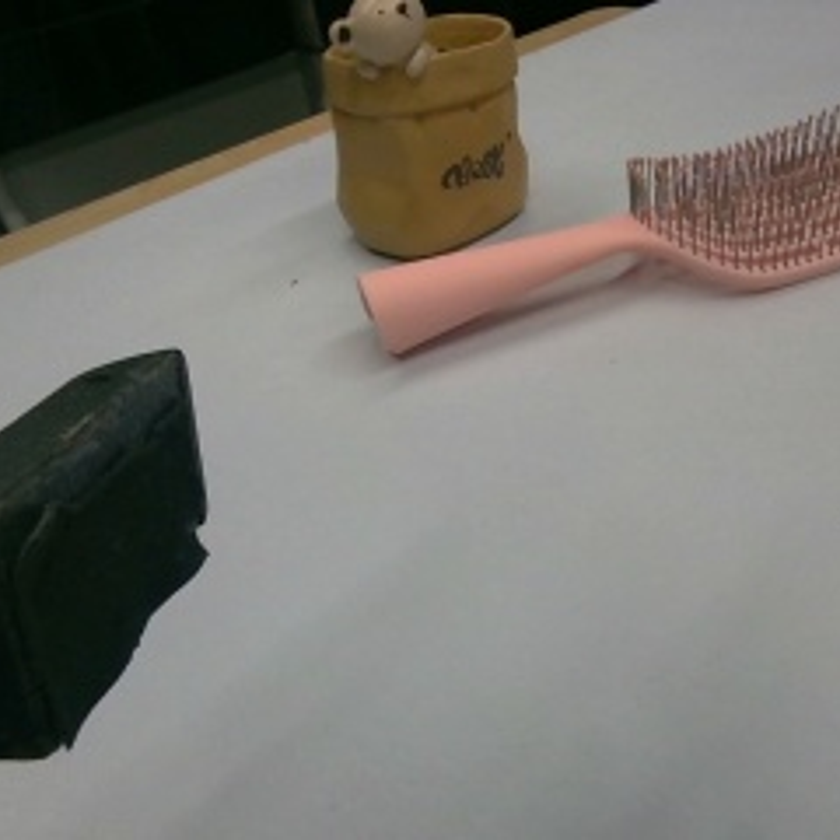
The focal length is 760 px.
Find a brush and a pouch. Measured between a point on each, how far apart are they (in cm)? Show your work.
Brush: pixel (652, 229), depth ≈ 27.5 cm
Pouch: pixel (432, 134), depth ≈ 29.0 cm
Gap in the image plane ≈ 9.0 cm
Depth gap = 29.0 - 27.5 = 1.5 cm
Straight-line distance = √(gap in the image plane² + depth gap²) = √(9.0² + 1.5²) = 9.1 cm
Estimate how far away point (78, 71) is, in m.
1.54
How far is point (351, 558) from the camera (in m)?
0.20
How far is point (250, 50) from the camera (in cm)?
175.3
